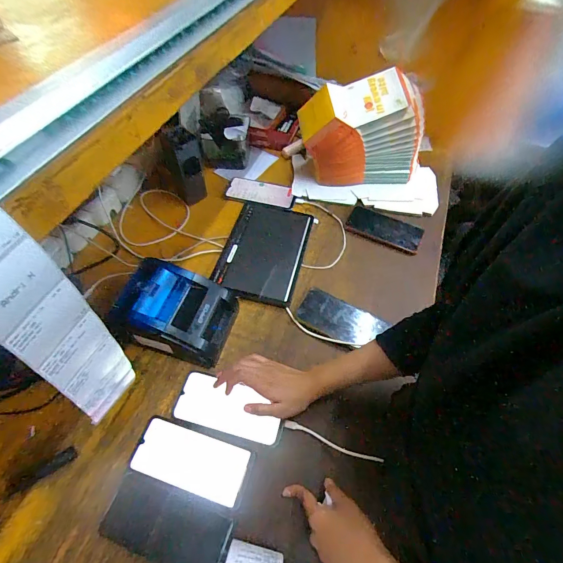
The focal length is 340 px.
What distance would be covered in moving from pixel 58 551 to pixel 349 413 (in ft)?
1.379

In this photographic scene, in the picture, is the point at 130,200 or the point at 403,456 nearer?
the point at 403,456

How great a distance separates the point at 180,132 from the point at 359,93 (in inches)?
15.10

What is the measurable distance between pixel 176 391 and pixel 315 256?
37.2 centimetres

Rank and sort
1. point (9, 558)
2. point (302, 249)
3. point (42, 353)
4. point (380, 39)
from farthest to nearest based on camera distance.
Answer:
point (380, 39) > point (302, 249) > point (9, 558) > point (42, 353)

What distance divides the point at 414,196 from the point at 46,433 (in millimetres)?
843

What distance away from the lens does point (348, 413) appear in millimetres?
509

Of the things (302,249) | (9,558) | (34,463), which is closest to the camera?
(9,558)

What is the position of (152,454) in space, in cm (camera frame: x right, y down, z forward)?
(-18.6, 24.9, 48.7)

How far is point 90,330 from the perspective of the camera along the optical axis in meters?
0.306

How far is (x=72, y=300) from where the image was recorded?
27.7cm

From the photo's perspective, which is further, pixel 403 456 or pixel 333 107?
pixel 333 107

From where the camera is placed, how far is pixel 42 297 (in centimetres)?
24.8

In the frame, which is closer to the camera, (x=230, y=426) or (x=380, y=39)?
(x=230, y=426)

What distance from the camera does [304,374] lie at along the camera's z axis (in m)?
0.506

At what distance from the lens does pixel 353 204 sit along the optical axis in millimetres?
793

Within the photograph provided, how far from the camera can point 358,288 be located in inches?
26.43

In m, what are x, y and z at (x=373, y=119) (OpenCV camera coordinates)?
(0.184, -0.324, 0.676)

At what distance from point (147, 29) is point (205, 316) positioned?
380 millimetres

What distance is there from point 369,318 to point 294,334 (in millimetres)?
139

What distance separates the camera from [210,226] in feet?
2.456

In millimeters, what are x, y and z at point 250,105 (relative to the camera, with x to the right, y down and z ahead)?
(-79, -456, 875)

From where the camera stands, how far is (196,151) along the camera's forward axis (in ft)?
2.279
